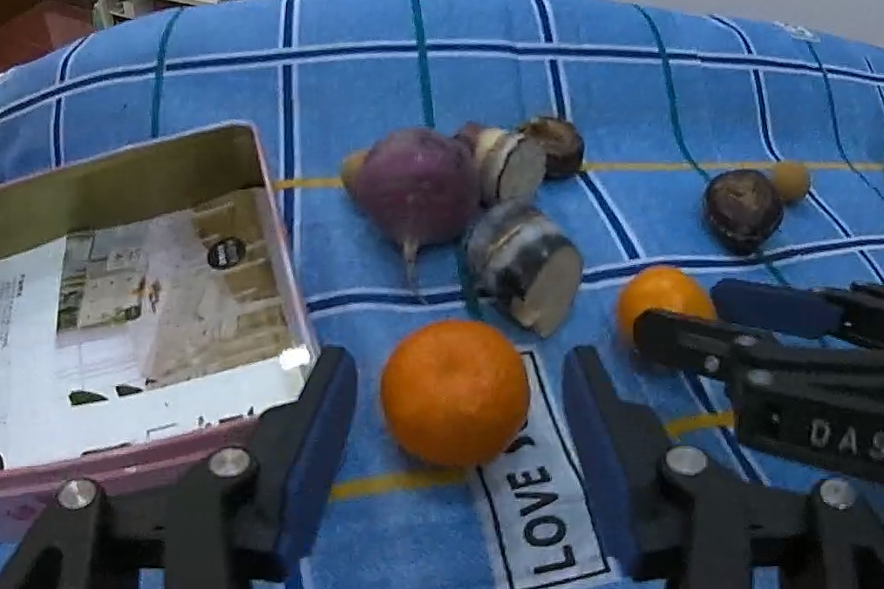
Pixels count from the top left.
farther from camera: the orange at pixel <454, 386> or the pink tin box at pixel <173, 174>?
the pink tin box

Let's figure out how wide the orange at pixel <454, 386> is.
4.5 cm

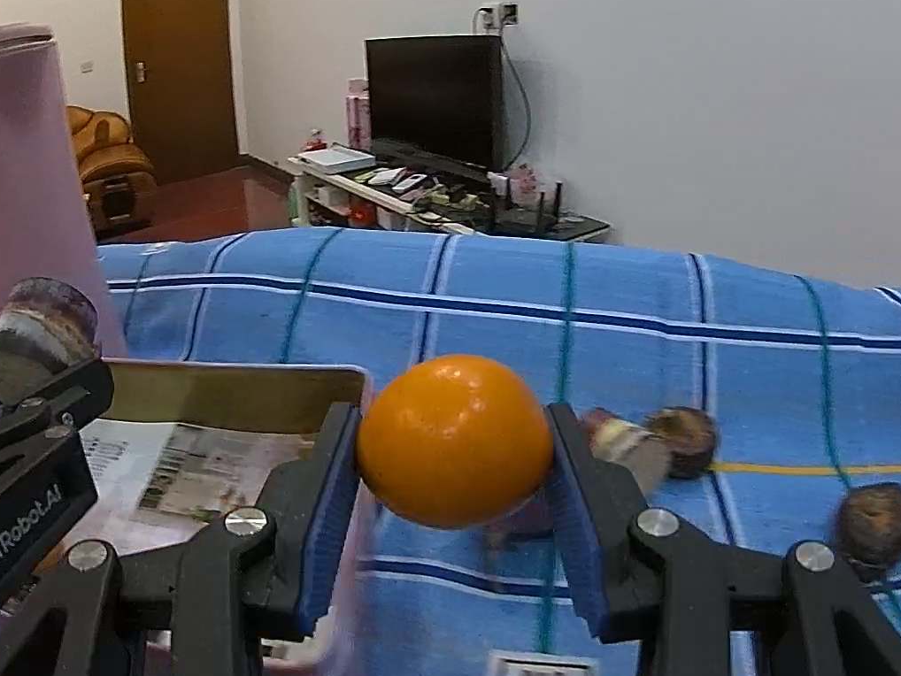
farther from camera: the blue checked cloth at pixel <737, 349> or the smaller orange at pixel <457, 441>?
the blue checked cloth

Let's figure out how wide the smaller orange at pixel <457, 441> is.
3.6 cm

